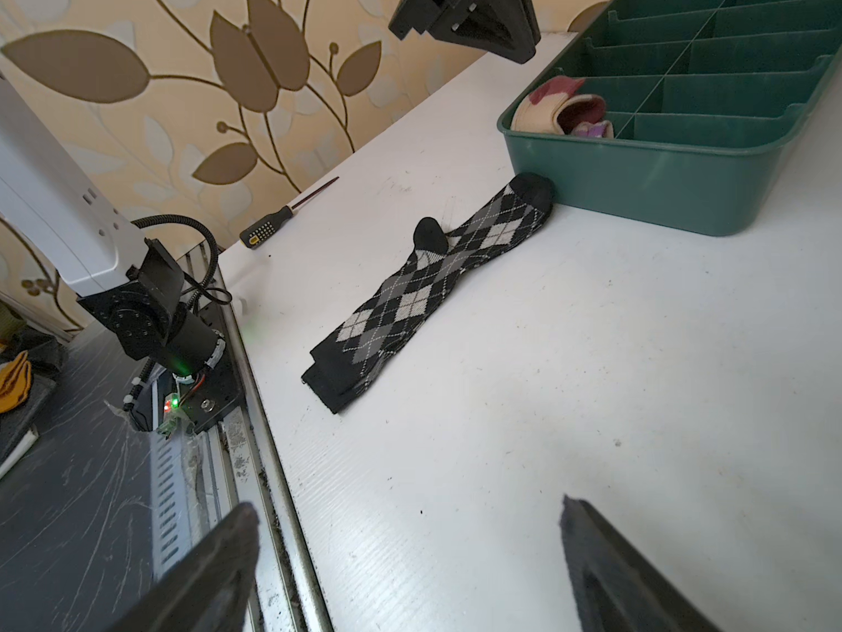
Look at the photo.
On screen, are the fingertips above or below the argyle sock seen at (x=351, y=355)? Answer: below
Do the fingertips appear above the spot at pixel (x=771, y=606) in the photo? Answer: yes
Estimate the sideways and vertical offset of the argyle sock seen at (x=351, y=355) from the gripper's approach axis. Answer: 5.6 cm to the left, 12.0 cm down
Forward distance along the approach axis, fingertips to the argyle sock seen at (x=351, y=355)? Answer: ~25.6 cm
